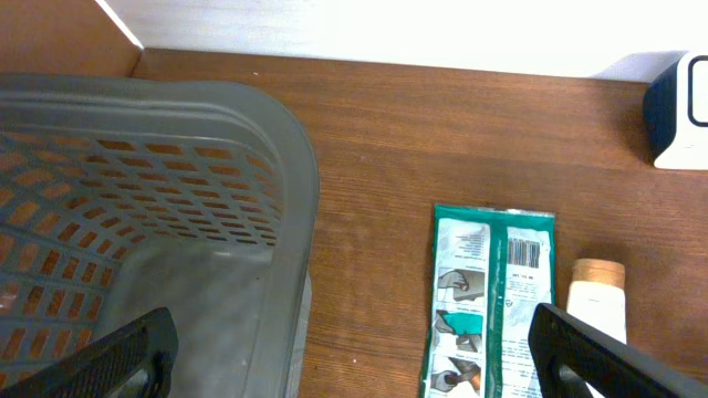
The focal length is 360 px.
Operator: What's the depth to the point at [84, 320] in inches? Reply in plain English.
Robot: Looking through the camera, the point at [84, 320] is about 15.8 inches away.
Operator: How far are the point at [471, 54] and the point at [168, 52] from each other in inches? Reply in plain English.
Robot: Taking depth into account, the point at [471, 54] and the point at [168, 52] are 19.3 inches apart.
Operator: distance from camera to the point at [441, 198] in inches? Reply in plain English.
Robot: The point at [441, 198] appears at a camera distance of 18.5 inches.
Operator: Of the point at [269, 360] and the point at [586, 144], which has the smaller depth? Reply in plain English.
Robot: Between the point at [269, 360] and the point at [586, 144], the one more in the foreground is the point at [269, 360].
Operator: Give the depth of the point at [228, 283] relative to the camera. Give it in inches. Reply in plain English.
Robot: Measured from the camera, the point at [228, 283] is 17.3 inches away.
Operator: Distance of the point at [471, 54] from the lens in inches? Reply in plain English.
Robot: The distance from the camera to the point at [471, 54] comes out to 20.6 inches.
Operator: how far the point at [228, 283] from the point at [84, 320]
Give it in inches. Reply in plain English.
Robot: The vector from the point at [228, 283] to the point at [84, 320] has a length of 6.2 inches.
